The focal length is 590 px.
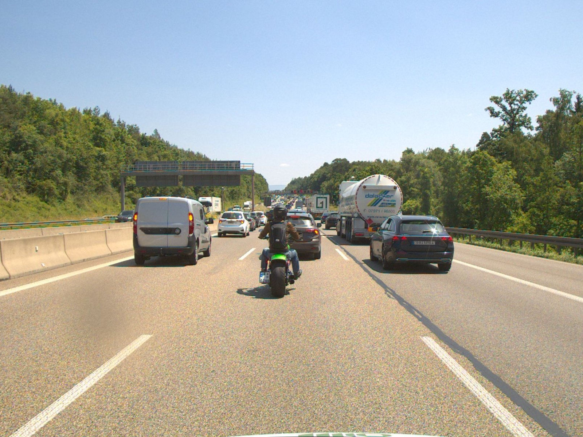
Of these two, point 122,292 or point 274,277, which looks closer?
point 274,277

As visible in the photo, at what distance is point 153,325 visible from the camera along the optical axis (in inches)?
318

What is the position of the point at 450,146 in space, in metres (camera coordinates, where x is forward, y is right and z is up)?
(77.02, 21.09, 9.13)

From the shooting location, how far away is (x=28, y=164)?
78.4 metres

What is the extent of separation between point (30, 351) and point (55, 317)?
84.1 inches

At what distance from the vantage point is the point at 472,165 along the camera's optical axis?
216ft

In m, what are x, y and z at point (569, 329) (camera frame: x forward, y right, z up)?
(7.84, 3.77, -1.43)

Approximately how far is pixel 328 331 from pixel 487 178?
207 feet

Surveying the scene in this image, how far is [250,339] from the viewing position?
717 centimetres

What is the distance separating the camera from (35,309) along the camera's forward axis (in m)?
9.48

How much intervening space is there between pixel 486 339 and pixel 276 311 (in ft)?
11.2

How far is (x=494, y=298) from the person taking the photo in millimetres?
10713

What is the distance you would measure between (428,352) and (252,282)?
270 inches

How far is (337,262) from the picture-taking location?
1843 centimetres

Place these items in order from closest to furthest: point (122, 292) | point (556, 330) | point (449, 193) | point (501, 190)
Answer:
1. point (556, 330)
2. point (122, 292)
3. point (501, 190)
4. point (449, 193)

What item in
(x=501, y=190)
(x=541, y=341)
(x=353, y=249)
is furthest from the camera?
(x=501, y=190)

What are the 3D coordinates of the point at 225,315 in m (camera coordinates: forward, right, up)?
(8.91, -0.99, -1.40)

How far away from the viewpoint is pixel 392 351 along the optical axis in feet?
21.7

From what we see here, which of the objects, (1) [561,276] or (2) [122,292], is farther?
(1) [561,276]

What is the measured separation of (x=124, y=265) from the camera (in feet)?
55.6

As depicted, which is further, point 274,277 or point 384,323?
point 274,277

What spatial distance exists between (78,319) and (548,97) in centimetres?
6814

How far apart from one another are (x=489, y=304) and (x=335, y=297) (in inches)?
107
